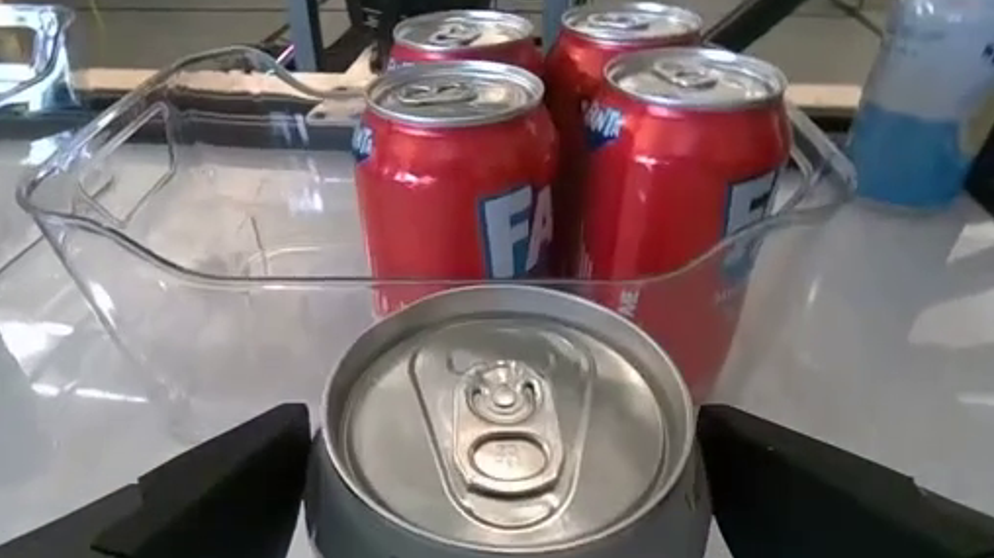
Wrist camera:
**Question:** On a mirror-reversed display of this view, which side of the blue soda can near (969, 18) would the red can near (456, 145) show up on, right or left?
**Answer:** right

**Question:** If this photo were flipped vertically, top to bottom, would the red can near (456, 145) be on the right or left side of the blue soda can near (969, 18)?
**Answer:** left

